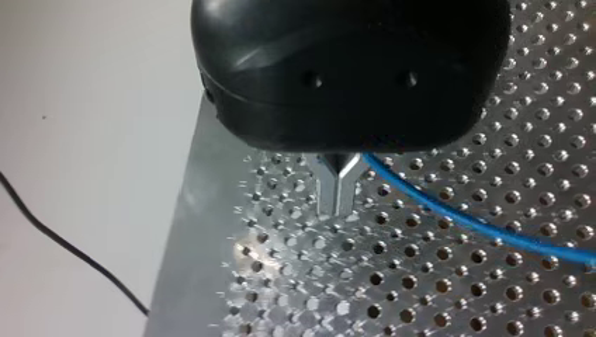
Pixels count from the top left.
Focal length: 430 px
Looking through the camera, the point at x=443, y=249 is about 27 cm away.
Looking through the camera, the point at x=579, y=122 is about 28 cm away.
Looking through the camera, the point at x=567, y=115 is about 29 cm away.
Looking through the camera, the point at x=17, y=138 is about 38 cm away.
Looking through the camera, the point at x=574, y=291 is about 25 cm away.
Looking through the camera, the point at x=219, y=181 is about 32 cm away.
